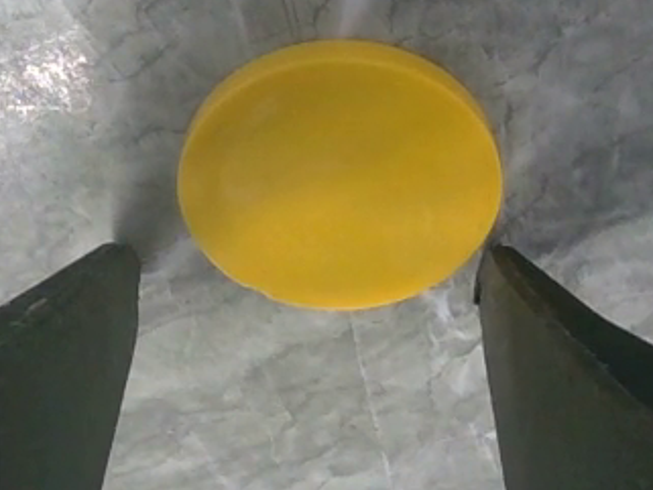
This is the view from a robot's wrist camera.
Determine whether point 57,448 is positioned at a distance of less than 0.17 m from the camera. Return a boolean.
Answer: True
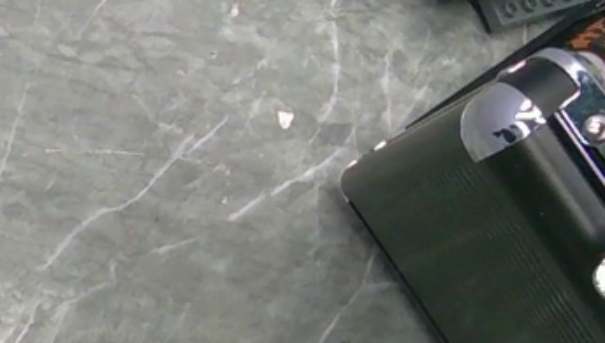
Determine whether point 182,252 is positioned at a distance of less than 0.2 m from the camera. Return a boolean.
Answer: False
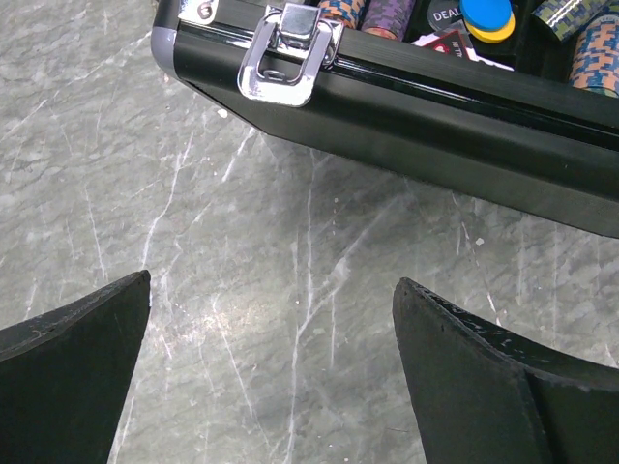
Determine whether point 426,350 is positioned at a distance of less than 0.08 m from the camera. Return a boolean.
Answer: False
